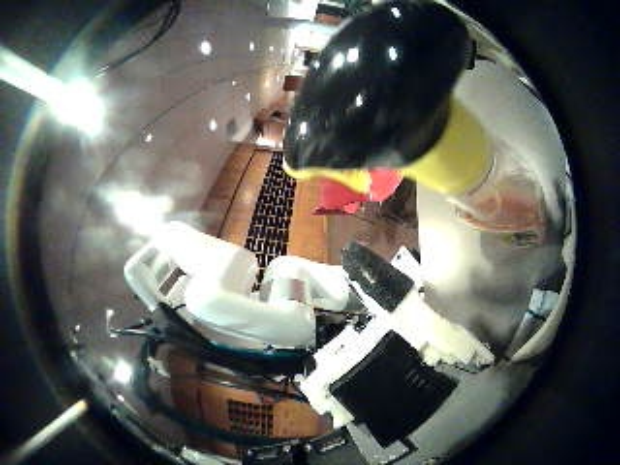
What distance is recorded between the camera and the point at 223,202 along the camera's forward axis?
250.6cm

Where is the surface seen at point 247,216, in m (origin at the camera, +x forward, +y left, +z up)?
(2.555, 1.109, 0.231)

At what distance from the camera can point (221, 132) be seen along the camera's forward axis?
7.363 feet

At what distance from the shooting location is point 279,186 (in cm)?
296.7

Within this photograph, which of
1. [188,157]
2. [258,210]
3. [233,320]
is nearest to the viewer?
[233,320]

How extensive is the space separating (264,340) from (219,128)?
3238mm

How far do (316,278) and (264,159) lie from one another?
3.44 metres

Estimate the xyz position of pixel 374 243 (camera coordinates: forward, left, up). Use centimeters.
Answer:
(144.3, -68.0, -14.7)

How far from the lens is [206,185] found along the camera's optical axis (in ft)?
7.72

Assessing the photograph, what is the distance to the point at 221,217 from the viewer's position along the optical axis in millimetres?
2403

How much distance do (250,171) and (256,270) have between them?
10.322ft

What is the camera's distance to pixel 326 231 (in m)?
2.77

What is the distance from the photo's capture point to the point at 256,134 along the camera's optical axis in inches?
134.09

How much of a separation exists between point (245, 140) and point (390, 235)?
370.5cm

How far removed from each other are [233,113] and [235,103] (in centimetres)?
21.4

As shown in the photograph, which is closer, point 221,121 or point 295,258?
point 295,258

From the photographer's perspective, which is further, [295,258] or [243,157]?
[243,157]

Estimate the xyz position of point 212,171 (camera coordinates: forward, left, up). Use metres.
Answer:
(2.395, 1.828, 1.089)

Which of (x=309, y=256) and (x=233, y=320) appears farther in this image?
(x=309, y=256)

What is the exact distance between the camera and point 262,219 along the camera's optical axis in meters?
2.63

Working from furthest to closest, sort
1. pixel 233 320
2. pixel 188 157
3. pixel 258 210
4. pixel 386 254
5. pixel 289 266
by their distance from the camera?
pixel 258 210
pixel 188 157
pixel 386 254
pixel 289 266
pixel 233 320

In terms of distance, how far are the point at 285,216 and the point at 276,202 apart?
1.117 feet

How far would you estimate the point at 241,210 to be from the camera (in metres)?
2.57
